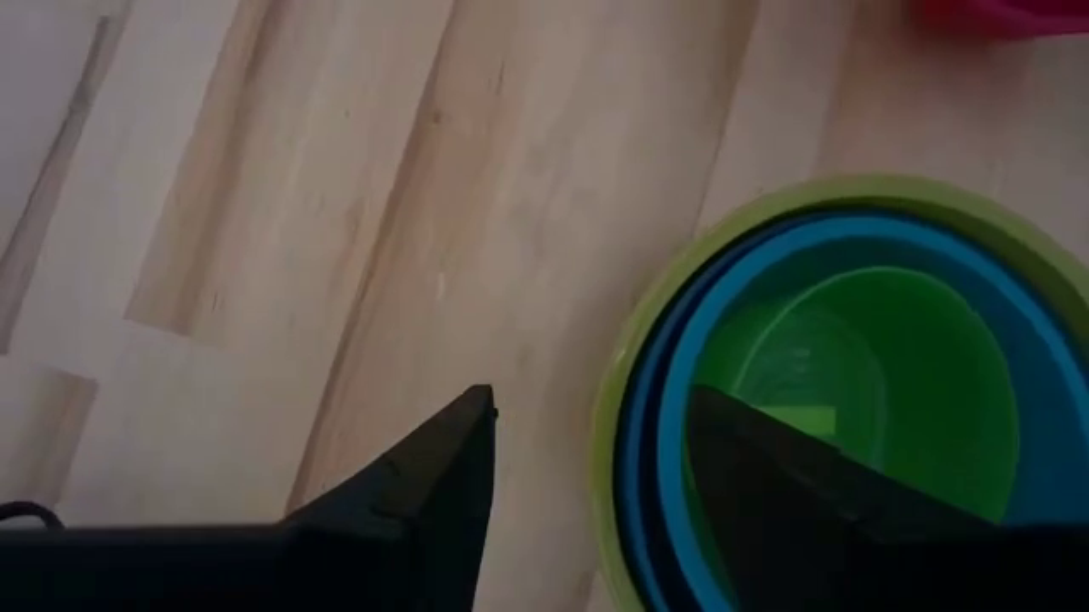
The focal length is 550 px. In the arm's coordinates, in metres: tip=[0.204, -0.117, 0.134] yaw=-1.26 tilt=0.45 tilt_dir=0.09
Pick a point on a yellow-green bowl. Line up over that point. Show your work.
Yellow-green bowl: at (616, 408)
Where the gripper would land: (539, 383)
Error right in the image ≈ 0.019 m
Error up in the image ≈ -0.006 m
Image right, in the arm's axes = (cos(yaw), sin(yaw)) = (cos(-1.26), sin(-1.26)) = (0.306, -0.952)
Image up, in the arm's axes = (-sin(yaw), cos(yaw)) = (0.952, 0.306)
Move = error right * image right + error up * image up = 0.019 * (0.306, -0.952) + (-0.006) * (0.952, 0.306) = (0.000, -0.020) m
New position = tip + move = (0.204, -0.117) + (0.000, -0.020) = (0.204, -0.137) m
Length of the move = sqrt(0.000^2 + (-0.020)^2) = 0.02000 m
Already lined up (within 0.02 m)? 0.02000 >= 0.02, so no
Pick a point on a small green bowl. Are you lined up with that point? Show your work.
Small green bowl: at (877, 368)
Where the gripper would land: (539, 383)
Error right in the image ≈ 0.132 m
Error up in the image ≈ 0.007 m
Image right, in the arm's axes = (cos(yaw), sin(yaw)) = (cos(-1.26), sin(-1.26)) = (0.306, -0.952)
Image up, in the arm's axes = (-sin(yaw), cos(yaw)) = (0.952, 0.306)
Move = error right * image right + error up * image up = 0.132 * (0.306, -0.952) + 0.007 * (0.952, 0.306) = (0.047, -0.124) m
New position = tip + move = (0.204, -0.117) + (0.047, -0.124) = (0.251, -0.241) m
Length of the move = sqrt(0.047^2 + (-0.124)^2) = 0.133 m
Lined up (within 0.02 m)? 0.133 >= 0.02, so no
